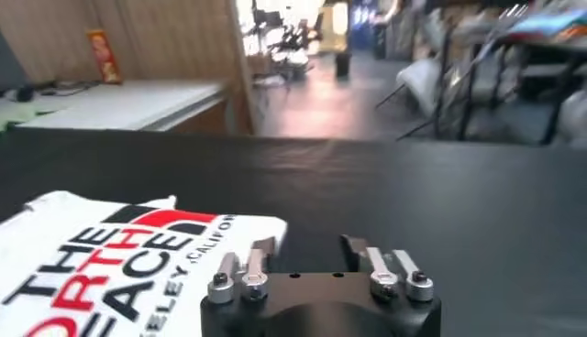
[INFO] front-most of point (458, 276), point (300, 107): point (458, 276)
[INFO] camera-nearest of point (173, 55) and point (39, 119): point (39, 119)
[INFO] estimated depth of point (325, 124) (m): 2.5
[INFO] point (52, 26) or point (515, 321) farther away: point (52, 26)
